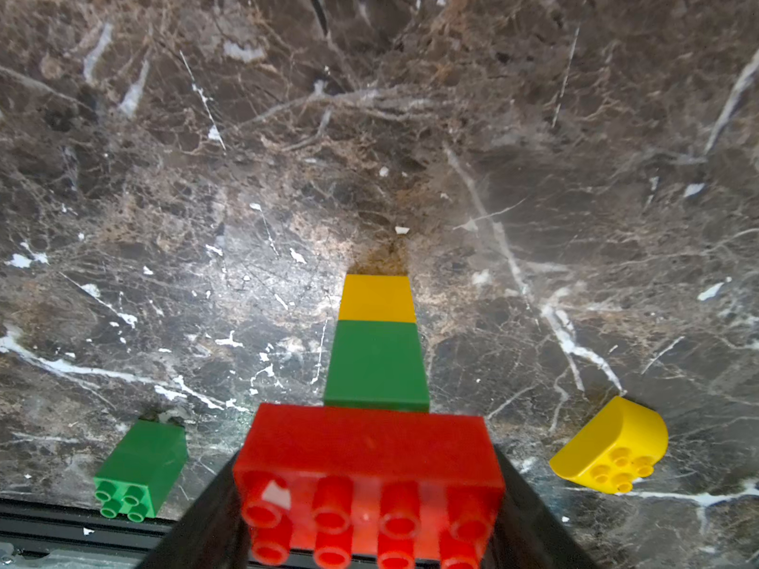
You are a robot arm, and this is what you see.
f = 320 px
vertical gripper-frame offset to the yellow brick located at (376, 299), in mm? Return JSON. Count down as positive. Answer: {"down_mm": -19}
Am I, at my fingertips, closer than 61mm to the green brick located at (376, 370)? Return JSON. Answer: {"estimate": true}
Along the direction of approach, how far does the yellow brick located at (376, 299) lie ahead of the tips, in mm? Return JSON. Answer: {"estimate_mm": 60}
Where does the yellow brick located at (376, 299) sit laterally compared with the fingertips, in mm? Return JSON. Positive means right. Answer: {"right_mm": 3}
